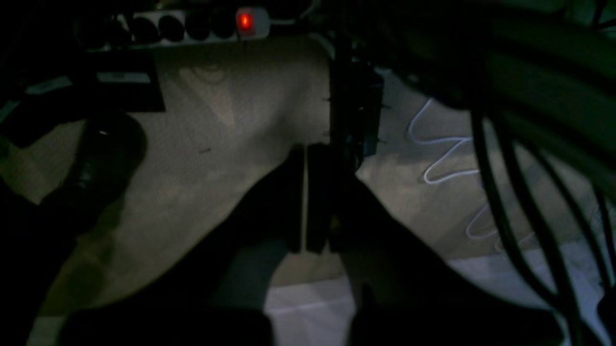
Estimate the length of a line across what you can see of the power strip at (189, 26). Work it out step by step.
Real size: about 25.9 cm
Edges: (119, 32), (270, 20)
Size in the image = sqrt((270 - 119)^2 + (32 - 20)^2) = 151 px
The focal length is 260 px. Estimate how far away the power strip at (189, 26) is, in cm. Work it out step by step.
Depth = focal length * real size / size in the image = 260 * 25.9 / 151 = 44.6 cm
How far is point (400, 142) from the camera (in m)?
0.817
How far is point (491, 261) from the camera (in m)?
1.229
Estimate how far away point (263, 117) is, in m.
0.660
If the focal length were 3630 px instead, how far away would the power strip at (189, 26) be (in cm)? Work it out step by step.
Depth = focal length * real size / size in the image = 3630 * 25.9 / 151 = 622.6 cm
